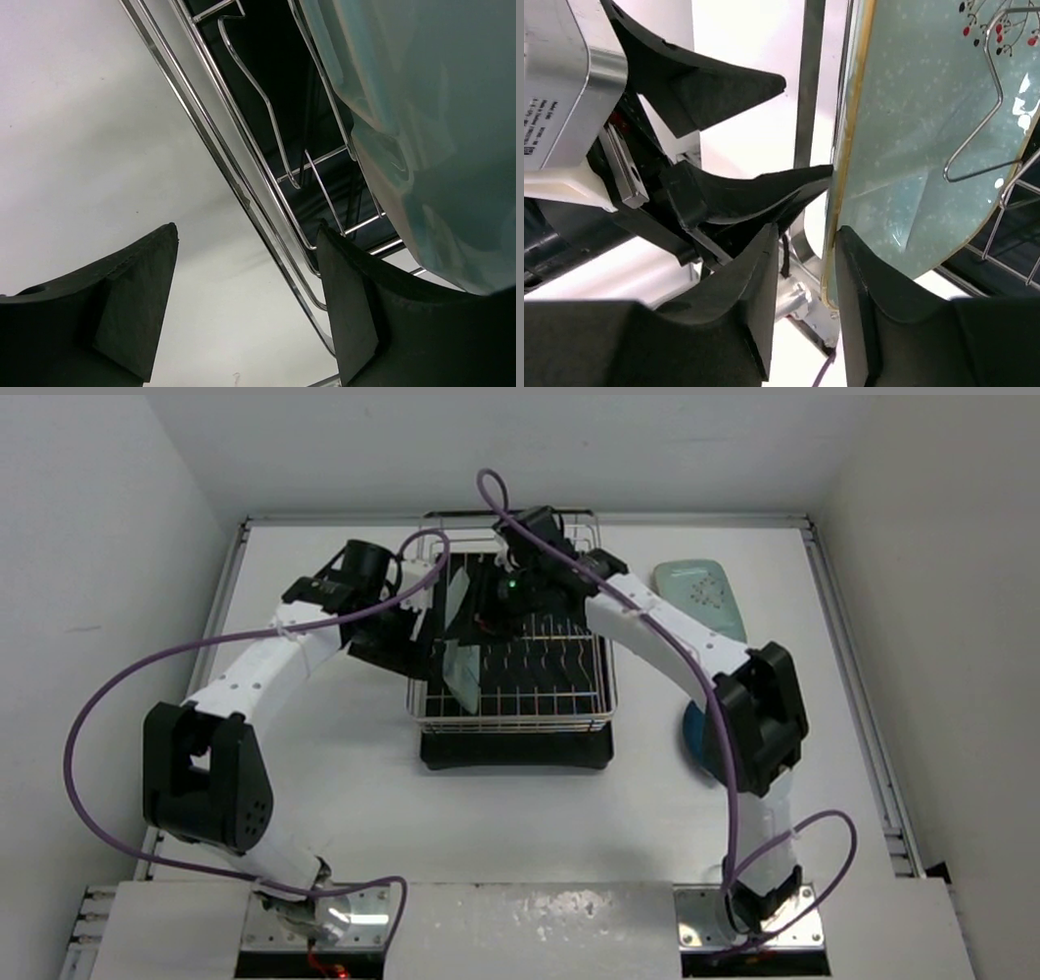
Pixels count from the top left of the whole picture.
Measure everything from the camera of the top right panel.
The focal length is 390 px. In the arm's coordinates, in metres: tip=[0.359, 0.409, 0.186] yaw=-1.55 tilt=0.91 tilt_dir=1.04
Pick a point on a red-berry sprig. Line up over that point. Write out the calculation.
Red-berry sprig: pixel (999, 29)
Where the gripper would land: (862, 203)
Offset right in the picture ≈ 0.019 m
Offset up in the picture ≈ 0.070 m
Picture right, in the arm's axes = (cos(yaw), sin(yaw)) = (cos(-1.55), sin(-1.55)) = (0.021, -1.000)
Picture up, in the arm's axes = (-sin(yaw), cos(yaw)) = (1.000, 0.021)
Move = offset right · picture right + offset up · picture up = 0.019 · (0.021, -1.000) + 0.070 · (1.000, 0.021) = (0.070, -0.018) m
Goal = tip + move = (0.359, 0.409) + (0.070, -0.018) = (0.429, 0.391) m
Length of the move = √(0.070² + (-0.018)²) = 0.072 m
Lined up before moving (within 0.02 m)? 0.072 ≥ 0.02, so no
